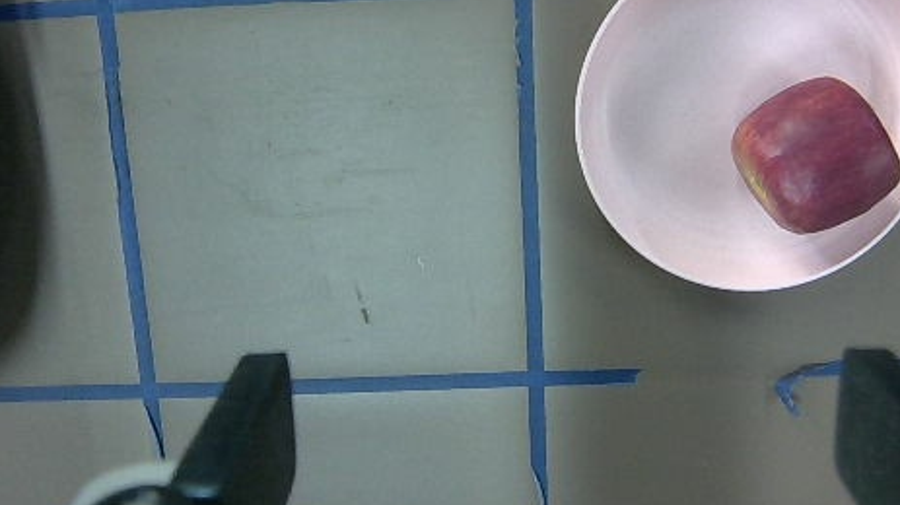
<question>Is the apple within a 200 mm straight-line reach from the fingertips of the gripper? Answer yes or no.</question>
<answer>no</answer>
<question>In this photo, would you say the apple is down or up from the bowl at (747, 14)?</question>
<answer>down</answer>
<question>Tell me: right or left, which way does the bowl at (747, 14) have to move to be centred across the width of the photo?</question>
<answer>left</answer>
